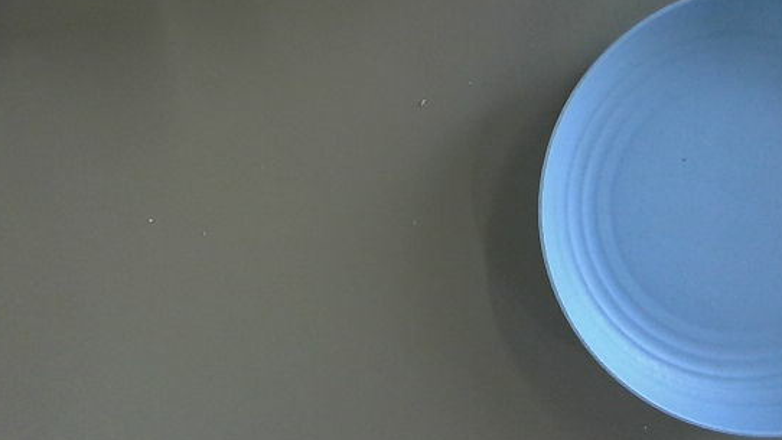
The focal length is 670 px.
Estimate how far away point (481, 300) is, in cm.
36.5
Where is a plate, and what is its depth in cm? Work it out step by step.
Position in the image: (684, 214)
Opposite edges: (665, 7), (665, 413)
Size in pixels = 413 − 7 = 406 px
Physical size ≈ 20.5 cm
Distance = focal length × physical size ÷ size in pixels = 670 × 20.5 ÷ 406 = 33.8 cm
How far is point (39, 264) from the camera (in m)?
0.369
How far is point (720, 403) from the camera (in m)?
0.347
